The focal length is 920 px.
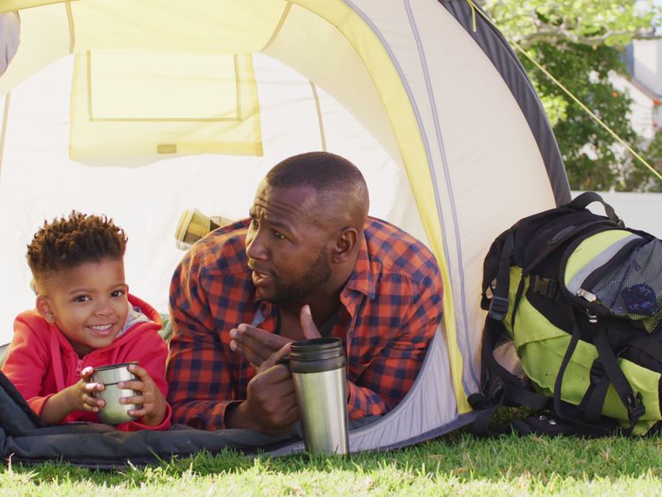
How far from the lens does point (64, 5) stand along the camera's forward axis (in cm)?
366

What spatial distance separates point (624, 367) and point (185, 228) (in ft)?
7.33

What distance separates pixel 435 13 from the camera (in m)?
3.12

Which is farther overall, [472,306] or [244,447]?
[472,306]

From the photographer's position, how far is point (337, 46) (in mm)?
3594

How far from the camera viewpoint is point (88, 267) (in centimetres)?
267

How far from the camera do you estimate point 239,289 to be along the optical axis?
2642 mm

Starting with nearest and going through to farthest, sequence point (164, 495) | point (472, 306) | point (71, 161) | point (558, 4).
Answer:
point (164, 495)
point (472, 306)
point (71, 161)
point (558, 4)

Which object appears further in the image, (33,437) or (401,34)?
(401,34)

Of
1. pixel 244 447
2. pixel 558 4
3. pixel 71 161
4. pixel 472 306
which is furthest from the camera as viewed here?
pixel 558 4

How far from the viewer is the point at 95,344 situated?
8.81ft

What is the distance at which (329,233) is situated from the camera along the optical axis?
255cm

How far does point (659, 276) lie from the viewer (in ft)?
8.55

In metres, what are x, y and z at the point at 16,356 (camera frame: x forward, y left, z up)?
(2.68, 0.90, -0.31)

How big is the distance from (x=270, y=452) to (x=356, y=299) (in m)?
0.50

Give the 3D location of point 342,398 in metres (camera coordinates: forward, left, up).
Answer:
(2.25, -0.03, -0.37)

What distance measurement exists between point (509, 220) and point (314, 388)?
3.99ft

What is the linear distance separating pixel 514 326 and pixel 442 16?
1.11 meters

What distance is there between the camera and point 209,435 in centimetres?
239

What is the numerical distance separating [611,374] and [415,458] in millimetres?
634

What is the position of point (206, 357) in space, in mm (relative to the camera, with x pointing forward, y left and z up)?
(2628, 353, -309)

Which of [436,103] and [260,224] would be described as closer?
[260,224]

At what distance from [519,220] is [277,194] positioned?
955 millimetres
